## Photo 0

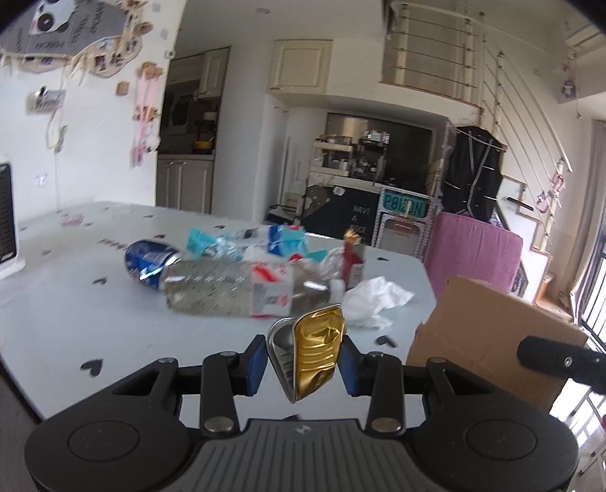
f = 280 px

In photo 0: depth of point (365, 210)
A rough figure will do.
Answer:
Roughly 7 ft.
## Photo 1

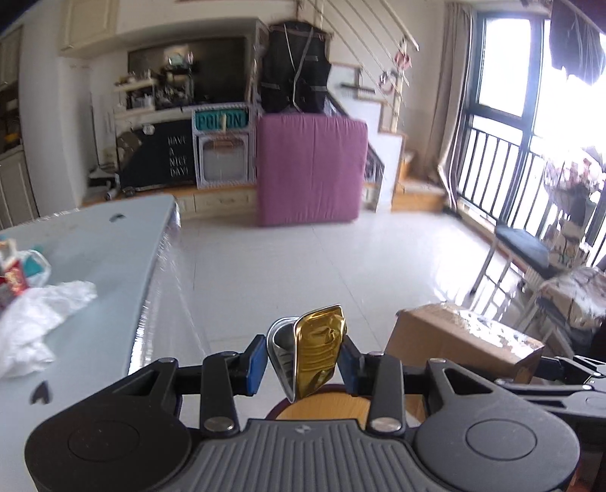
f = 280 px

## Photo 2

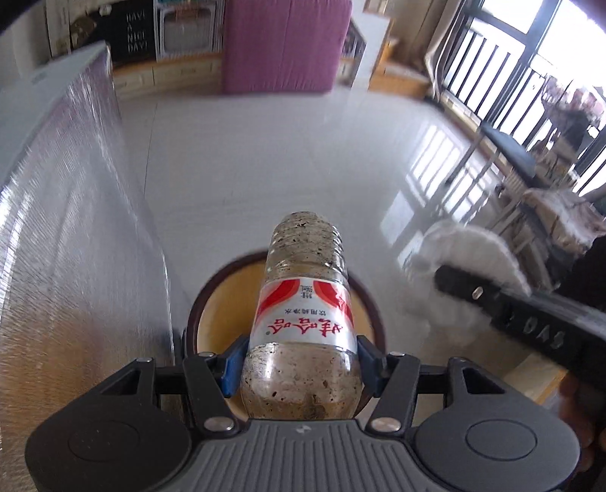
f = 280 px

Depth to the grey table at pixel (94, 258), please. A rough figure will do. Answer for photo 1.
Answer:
Roughly 1 ft.
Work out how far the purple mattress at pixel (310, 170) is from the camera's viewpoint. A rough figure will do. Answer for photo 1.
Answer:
Roughly 6 ft.
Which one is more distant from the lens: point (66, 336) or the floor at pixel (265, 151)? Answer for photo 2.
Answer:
The floor at pixel (265, 151).
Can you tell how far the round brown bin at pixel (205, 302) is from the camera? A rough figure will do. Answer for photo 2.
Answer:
Roughly 1 ft.
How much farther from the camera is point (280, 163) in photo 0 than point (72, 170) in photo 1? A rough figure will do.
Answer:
4 ft.
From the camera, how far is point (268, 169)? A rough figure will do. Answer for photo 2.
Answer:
Roughly 4 ft.
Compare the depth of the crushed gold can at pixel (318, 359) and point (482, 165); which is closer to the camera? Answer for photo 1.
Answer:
The crushed gold can at pixel (318, 359).
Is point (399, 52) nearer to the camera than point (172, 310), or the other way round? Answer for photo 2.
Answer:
Point (172, 310).
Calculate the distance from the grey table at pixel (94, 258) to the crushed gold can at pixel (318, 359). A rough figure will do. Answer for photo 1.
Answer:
Roughly 1 ft.
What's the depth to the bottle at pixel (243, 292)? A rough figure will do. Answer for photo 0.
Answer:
Roughly 1 ft.
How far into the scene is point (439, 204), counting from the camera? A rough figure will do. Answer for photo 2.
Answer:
Roughly 4 ft.
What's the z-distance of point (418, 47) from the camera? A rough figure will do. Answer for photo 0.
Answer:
Roughly 5 ft.
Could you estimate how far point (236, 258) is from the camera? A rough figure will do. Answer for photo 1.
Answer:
Roughly 5 ft.
